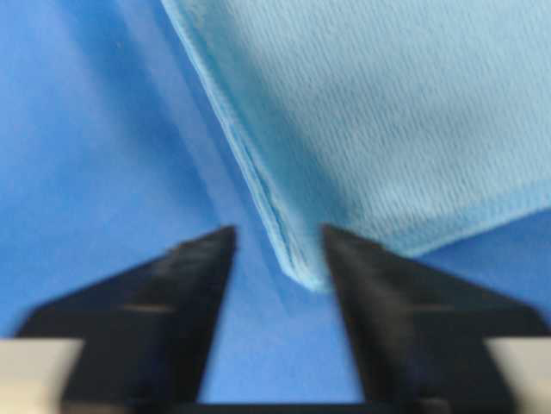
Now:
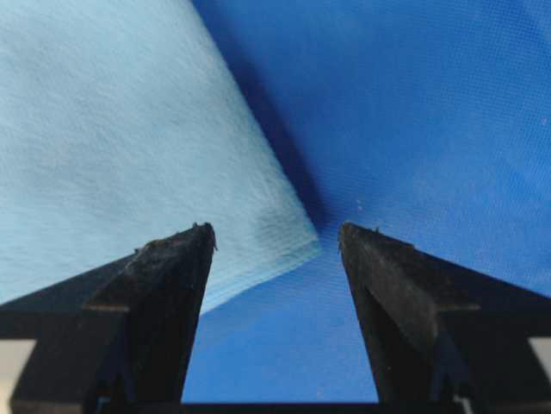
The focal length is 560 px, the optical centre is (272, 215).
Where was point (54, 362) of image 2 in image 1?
on the gripper
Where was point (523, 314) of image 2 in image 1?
on the gripper
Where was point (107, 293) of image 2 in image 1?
on the gripper
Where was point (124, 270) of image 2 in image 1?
on the gripper
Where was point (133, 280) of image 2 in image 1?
on the gripper
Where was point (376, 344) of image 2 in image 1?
on the gripper
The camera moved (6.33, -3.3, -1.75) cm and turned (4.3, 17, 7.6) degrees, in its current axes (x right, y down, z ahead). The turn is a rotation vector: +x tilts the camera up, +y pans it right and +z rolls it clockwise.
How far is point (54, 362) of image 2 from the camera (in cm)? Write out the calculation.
Match in image 1: it moves with the camera, so can't triangulate
Depth by eye ≈ 7.4 cm
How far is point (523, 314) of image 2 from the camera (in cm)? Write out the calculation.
Match in image 1: it moves with the camera, so can't triangulate
Depth by eye ≈ 8.6 cm
